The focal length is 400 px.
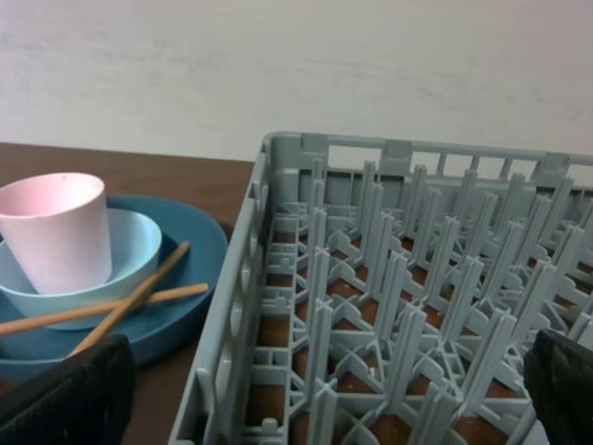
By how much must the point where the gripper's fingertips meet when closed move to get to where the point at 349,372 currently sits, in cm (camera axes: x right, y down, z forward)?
(3.1, 7.2, 18.7)

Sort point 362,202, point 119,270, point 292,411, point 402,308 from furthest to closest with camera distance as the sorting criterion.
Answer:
1. point 362,202
2. point 119,270
3. point 402,308
4. point 292,411

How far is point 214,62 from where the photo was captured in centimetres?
55.4

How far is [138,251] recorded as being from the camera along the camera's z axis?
36.6cm

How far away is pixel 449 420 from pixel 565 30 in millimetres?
527

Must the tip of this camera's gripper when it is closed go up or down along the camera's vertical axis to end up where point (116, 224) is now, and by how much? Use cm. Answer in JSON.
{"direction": "up", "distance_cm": 3.3}

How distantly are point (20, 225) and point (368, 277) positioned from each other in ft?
0.869

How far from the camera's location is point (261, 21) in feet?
1.717

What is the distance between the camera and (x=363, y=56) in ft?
1.761

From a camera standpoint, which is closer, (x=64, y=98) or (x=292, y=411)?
(x=292, y=411)

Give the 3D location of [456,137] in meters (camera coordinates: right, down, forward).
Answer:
(0.241, -0.127, 0.585)

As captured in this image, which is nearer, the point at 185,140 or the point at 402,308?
the point at 402,308

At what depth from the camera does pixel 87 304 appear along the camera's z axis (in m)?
0.290

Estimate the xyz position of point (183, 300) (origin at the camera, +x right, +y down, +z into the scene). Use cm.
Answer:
(-9.6, 6.7, 35.2)

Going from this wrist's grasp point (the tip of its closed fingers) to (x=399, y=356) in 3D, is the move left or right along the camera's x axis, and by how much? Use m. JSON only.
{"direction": "right", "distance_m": 0.058}

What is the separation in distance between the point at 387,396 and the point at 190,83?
48.5cm

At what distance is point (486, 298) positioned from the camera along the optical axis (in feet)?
1.130

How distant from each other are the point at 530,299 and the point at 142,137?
1.822 ft

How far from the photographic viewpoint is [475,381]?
25.2 centimetres

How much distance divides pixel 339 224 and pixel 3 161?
18.90 inches

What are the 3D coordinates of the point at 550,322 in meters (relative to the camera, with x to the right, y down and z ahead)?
(0.222, 0.087, 0.334)

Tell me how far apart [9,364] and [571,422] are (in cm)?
27.2

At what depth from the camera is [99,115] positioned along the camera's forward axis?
0.605 metres

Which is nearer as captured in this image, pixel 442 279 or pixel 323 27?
pixel 442 279

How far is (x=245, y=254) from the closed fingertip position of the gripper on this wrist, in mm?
172

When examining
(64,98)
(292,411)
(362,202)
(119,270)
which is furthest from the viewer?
(64,98)

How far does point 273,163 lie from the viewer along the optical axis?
43.2 centimetres
